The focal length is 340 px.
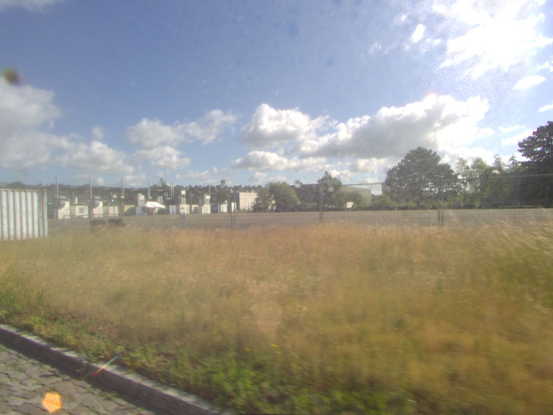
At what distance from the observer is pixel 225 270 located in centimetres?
591

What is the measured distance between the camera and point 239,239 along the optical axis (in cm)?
905

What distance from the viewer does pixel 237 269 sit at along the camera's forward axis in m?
5.58

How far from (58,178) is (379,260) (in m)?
80.5

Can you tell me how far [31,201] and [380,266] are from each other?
18144mm

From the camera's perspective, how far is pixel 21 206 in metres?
16.3

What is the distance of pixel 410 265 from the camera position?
18.4 feet

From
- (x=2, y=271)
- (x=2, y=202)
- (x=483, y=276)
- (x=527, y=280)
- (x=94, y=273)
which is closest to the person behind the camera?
(x=527, y=280)

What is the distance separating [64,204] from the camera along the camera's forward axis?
71.2 metres

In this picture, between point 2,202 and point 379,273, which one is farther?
point 2,202

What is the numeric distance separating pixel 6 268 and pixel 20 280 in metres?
1.31

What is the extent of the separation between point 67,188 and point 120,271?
82919 mm

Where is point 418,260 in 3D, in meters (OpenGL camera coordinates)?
(2.30, -0.83, -5.54)

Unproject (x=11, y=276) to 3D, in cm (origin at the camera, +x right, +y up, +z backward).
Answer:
(-499, -125, -626)

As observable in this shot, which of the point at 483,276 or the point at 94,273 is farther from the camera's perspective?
the point at 94,273

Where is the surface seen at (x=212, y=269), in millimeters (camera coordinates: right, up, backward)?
(-1173, -1098, -6201)

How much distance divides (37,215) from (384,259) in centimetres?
1785

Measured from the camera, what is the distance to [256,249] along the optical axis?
711 cm

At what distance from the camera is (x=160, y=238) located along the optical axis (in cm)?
1059

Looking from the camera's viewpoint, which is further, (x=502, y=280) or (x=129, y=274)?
(x=129, y=274)

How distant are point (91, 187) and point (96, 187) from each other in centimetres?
195

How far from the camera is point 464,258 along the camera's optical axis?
562cm

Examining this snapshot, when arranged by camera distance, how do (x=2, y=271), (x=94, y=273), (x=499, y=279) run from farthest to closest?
(x=2, y=271) → (x=94, y=273) → (x=499, y=279)
